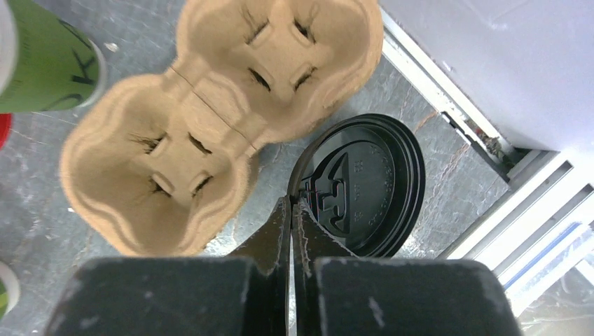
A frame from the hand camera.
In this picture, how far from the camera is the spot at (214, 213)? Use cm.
The spot at (214, 213) sits about 18.5 cm away.
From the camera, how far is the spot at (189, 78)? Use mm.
I'd say 176 mm.
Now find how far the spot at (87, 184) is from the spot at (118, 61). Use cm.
I'd say 11.4 cm.
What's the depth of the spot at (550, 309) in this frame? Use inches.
The depth is 11.0 in.
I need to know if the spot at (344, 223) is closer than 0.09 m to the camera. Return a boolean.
false
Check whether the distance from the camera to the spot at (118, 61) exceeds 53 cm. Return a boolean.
false
